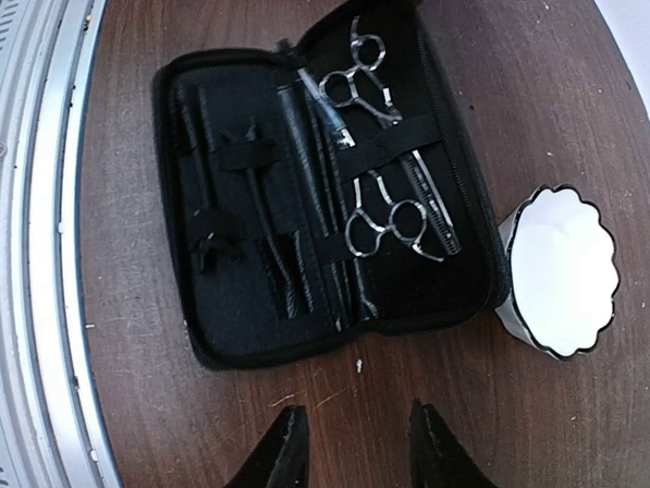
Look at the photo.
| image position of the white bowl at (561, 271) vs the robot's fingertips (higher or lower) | higher |
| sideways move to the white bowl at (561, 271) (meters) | 0.16 right |
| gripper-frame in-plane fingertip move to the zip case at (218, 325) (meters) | 0.09 left / 0.06 down |
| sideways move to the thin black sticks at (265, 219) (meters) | 0.06 left |
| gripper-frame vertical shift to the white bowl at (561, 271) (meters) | 0.05 down |
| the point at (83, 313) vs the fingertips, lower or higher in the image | higher |
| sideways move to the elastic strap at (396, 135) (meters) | 0.02 right |
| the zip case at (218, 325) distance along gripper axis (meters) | 0.11 |
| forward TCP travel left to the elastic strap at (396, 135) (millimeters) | 149 |
